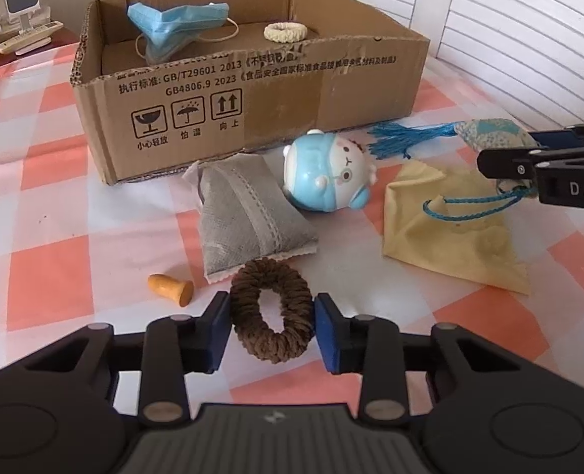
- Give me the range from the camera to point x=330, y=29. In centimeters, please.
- 36.7 cm.
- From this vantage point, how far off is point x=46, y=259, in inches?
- 7.4 in.
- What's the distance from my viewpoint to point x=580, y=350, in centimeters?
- 17.1 cm.
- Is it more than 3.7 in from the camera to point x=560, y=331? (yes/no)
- Yes.
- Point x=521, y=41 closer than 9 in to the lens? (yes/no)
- No.
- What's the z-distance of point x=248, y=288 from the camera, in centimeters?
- 15.1 cm.
